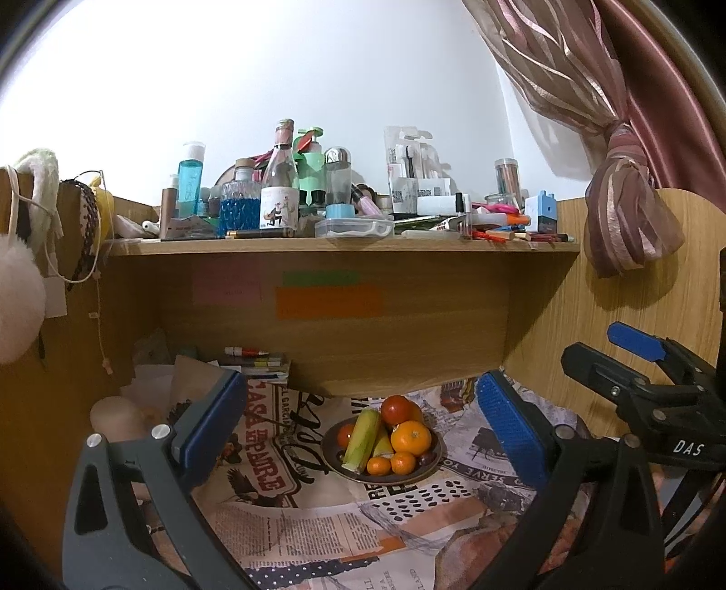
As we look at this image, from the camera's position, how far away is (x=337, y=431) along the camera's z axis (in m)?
0.446

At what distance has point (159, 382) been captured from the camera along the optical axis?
1.168ft

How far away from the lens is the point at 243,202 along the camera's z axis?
0.324 m

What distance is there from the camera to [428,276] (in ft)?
1.861

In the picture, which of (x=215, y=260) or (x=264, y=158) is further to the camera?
(x=215, y=260)

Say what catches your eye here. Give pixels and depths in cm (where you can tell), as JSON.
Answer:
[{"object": "tied curtain", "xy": [626, 227]}, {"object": "green corn cob", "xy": [362, 440], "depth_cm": 36.9}, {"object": "dark round plate", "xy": [429, 468], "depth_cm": 34.0}, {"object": "red tomato", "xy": [396, 410], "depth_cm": 40.7}]

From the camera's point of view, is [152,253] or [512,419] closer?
[512,419]

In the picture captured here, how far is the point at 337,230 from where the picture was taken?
301 mm

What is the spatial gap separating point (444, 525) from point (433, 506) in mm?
39

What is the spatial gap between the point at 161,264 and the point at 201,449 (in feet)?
1.793

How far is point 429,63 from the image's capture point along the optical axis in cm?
51.3

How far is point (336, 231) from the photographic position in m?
0.300

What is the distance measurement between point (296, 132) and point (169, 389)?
53.2 centimetres

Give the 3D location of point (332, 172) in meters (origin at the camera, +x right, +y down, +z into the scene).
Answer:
(-0.048, -0.189, 0.409)

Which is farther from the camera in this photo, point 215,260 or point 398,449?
point 215,260

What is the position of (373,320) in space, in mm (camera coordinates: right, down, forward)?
(20, 56, 560)

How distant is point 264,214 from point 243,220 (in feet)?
0.099

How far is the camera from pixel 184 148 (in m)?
0.344
